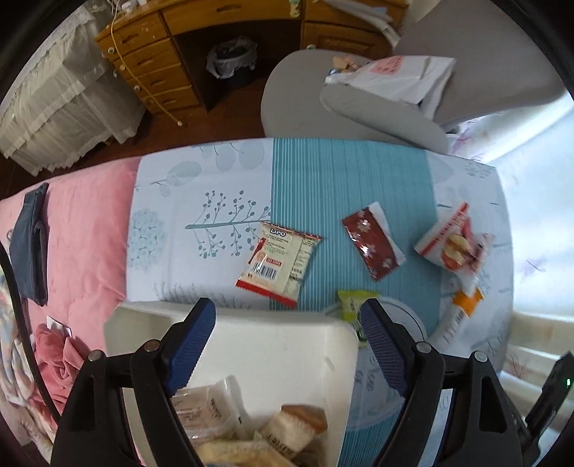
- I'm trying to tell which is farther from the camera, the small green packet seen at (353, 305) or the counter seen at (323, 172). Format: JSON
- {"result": "counter"}
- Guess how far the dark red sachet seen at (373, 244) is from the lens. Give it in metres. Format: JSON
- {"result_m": 0.240}
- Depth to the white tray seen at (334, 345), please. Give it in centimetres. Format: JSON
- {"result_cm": 21.3}
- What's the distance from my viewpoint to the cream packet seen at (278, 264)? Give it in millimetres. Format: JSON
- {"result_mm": 236}
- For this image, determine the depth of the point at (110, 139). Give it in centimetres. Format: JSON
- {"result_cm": 94.1}
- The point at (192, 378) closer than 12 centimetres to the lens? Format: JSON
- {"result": false}
